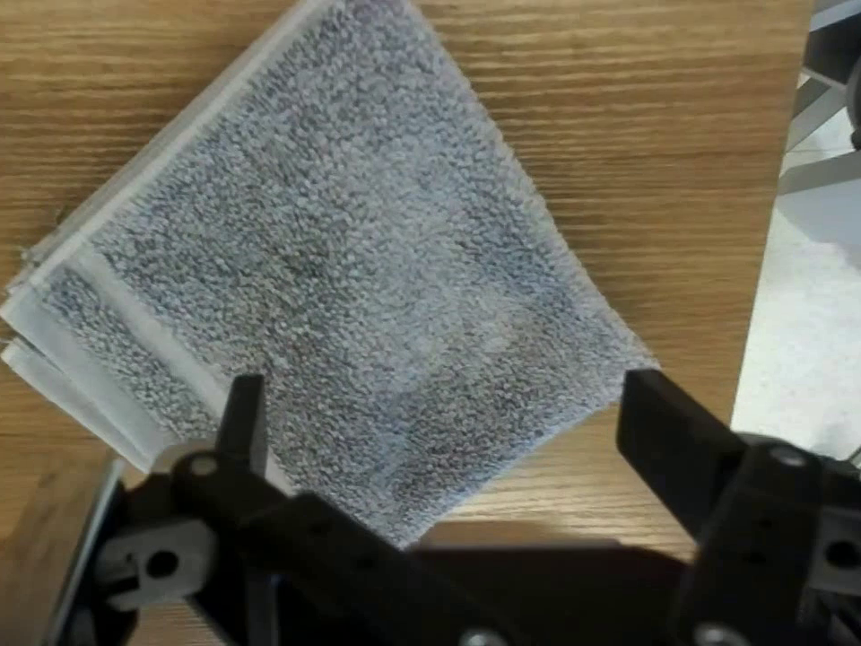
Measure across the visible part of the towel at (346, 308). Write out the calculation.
Real span ≈ 18.1 cm
Edges: (173, 123), (500, 472)
Span in the image = √((500 − 173)² + (472 − 123)²) = 478 px
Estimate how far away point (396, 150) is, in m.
0.213
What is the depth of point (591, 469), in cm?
27.9
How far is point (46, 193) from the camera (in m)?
0.238
